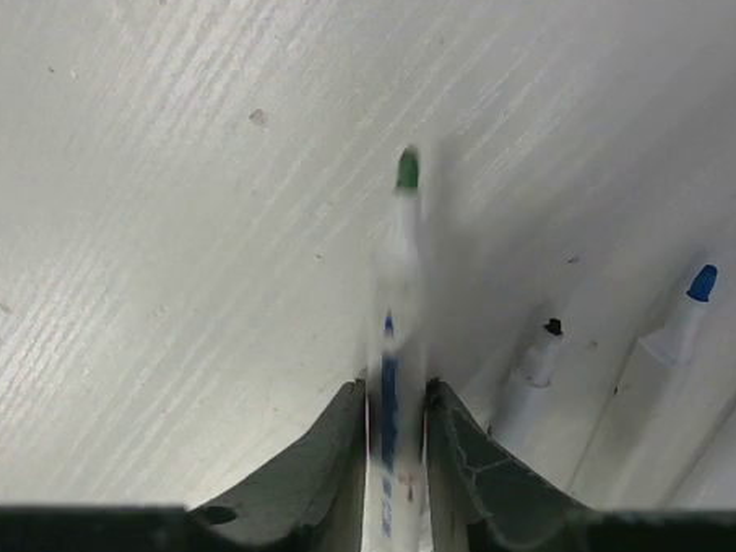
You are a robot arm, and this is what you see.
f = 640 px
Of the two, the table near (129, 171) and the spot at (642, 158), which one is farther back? The table near (129, 171).
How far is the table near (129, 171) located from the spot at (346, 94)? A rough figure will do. 51 millimetres.
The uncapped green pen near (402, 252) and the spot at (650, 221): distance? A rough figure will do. 50 millimetres.
